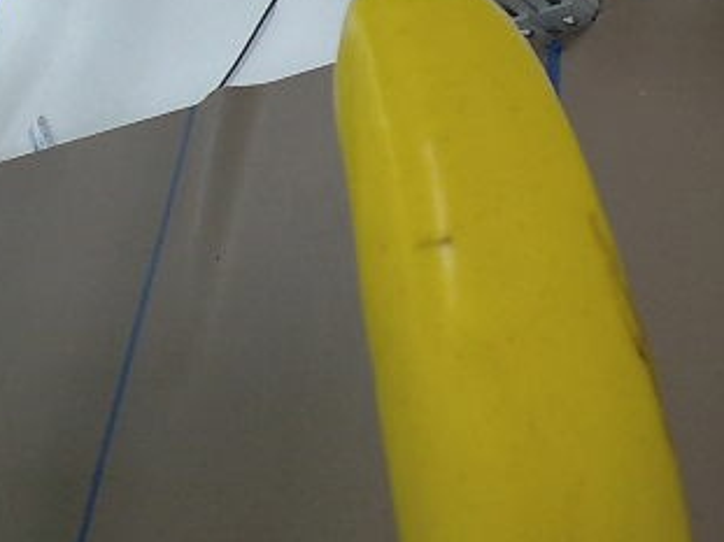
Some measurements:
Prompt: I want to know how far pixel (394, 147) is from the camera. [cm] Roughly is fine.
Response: Approx. 16 centimetres.

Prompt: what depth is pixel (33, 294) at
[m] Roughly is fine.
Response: Approx. 1.04 metres.

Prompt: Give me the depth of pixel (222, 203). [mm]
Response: Approx. 870 millimetres.

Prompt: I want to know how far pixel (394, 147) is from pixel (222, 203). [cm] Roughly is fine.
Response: Approx. 72 centimetres.

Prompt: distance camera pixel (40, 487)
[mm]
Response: Approx. 917 millimetres.

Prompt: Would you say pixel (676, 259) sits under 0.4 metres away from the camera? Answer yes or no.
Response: No.

